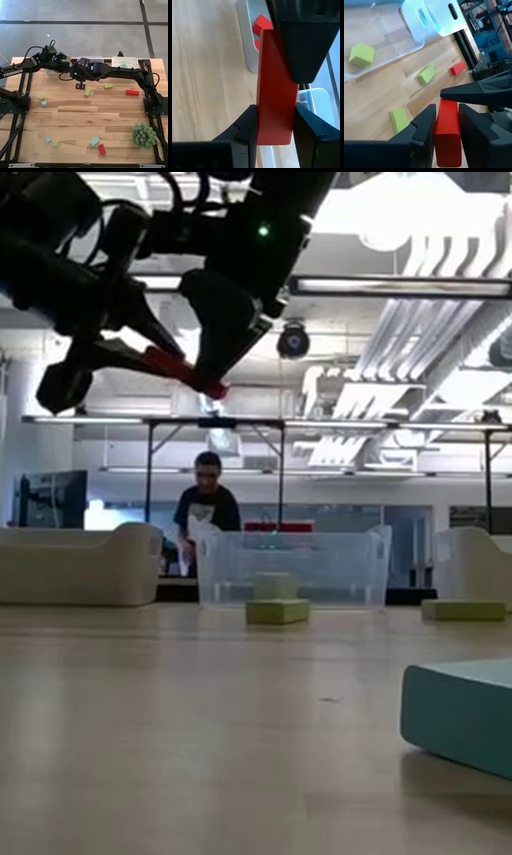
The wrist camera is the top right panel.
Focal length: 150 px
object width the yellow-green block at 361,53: 4.4 centimetres.
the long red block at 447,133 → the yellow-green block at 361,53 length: 24.1 centimetres.
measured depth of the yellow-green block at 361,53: 26.2 centimetres.
